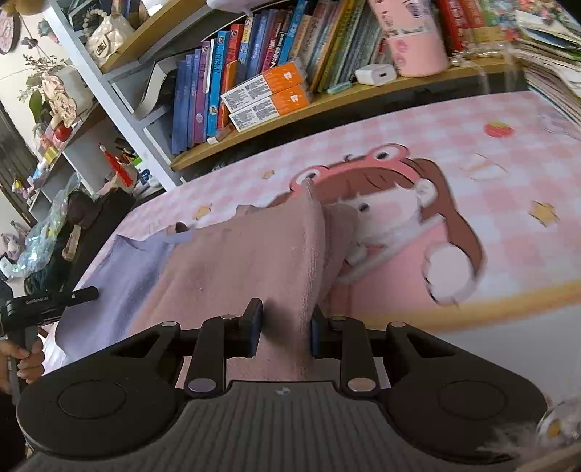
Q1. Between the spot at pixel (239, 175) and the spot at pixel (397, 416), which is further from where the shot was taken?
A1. The spot at pixel (239, 175).

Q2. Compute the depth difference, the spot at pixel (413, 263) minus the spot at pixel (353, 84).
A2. Approx. -23 cm.

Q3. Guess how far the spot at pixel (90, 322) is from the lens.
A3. Approx. 28 cm.

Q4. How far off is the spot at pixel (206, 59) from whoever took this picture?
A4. Approx. 42 cm.

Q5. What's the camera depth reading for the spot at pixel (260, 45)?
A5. Approx. 39 cm.

